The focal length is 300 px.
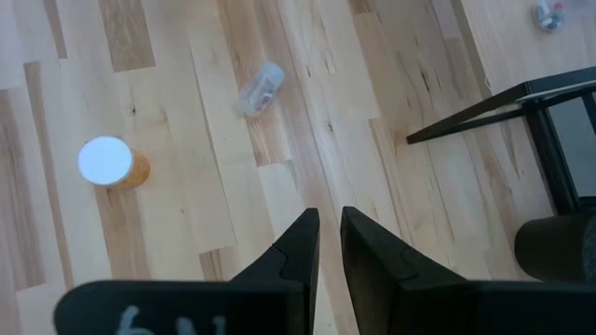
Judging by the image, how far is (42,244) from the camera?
1.018ft

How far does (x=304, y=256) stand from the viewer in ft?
0.226

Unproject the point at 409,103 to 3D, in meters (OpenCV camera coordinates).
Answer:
(0.148, -0.091, 0.413)

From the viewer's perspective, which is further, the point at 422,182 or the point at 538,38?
the point at 422,182

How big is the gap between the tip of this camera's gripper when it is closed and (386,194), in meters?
0.297

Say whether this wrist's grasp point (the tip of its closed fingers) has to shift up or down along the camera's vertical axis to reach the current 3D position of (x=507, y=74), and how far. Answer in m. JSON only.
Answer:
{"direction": "up", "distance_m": 0.104}

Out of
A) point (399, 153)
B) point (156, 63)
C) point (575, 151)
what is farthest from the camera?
point (575, 151)

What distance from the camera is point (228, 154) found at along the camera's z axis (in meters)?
0.359

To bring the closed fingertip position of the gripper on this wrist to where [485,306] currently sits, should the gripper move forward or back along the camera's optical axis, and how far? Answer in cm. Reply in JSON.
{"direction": "back", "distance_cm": 7.4}

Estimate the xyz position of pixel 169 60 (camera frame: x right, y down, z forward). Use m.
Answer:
(-0.159, -0.133, 0.360)

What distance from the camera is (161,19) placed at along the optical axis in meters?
0.365

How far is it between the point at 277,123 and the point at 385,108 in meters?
0.148

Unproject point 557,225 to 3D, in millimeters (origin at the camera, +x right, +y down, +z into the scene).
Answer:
(309, 67, 361)

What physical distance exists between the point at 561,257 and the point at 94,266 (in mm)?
517

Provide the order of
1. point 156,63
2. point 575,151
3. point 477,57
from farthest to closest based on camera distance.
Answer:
point 575,151 → point 156,63 → point 477,57

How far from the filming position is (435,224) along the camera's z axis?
39.6 cm

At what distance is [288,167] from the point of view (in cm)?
37.0

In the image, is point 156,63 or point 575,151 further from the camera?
point 575,151

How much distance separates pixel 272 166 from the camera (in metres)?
0.366

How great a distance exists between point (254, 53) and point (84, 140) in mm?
220

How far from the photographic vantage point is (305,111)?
384mm

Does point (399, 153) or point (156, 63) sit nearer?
point (156, 63)

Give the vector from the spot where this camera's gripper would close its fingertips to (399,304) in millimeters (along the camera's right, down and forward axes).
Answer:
(8, 7, -52)

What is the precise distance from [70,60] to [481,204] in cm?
54.5

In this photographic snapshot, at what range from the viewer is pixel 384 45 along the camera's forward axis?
1.373 ft

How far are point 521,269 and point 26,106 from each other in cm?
64.1

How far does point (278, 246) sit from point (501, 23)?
1.037 feet
